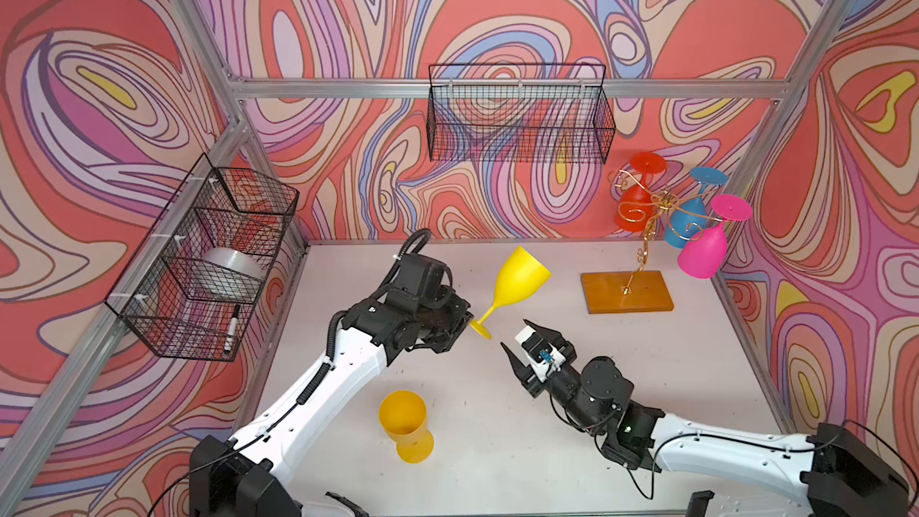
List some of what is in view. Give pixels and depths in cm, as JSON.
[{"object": "magenta wine glass", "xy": [694, 260], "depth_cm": 93.5}, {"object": "orange wooden rack base", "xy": [630, 291], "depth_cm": 110.3}]
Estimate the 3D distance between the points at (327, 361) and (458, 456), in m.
0.469
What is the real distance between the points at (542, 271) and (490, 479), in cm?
41.5
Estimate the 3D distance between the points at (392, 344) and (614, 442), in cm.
33.2
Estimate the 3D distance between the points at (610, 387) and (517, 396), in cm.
39.5
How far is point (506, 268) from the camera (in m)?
0.775
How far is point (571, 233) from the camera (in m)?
1.265
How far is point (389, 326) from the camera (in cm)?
53.9
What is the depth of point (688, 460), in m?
0.542
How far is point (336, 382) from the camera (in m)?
0.477
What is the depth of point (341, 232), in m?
1.242
